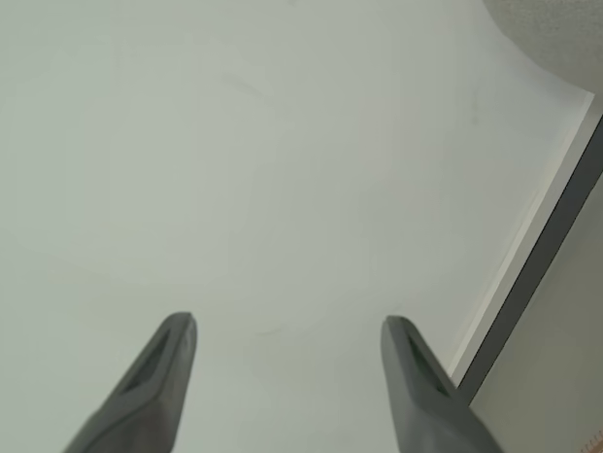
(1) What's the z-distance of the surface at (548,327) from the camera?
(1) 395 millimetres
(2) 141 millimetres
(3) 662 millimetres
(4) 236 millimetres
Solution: (3) 662 millimetres
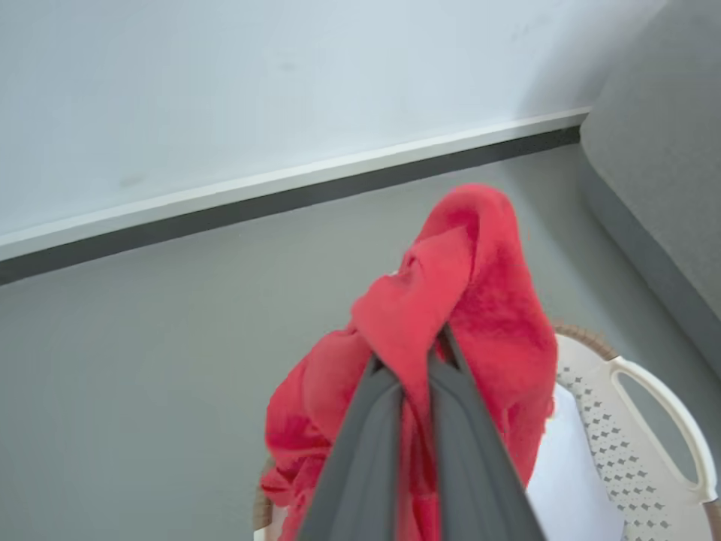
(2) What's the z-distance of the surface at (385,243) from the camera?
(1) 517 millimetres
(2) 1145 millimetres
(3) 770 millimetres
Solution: (1) 517 millimetres
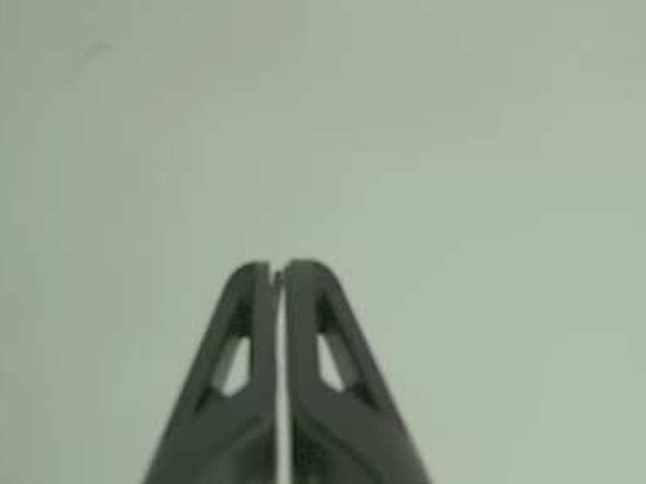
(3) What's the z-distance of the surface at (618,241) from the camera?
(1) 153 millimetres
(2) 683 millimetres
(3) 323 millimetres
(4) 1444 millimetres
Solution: (2) 683 millimetres
